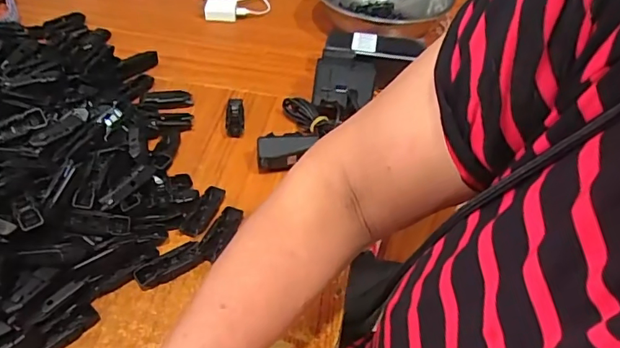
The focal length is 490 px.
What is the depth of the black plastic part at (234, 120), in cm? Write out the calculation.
Edges: (234, 98), (234, 138)
True size ≈ 4.9 cm
Size in the image = 138 − 98 = 40 px
Depth = focal length × true size / size in the image = 490 × 4.9 / 40 = 60.0 cm
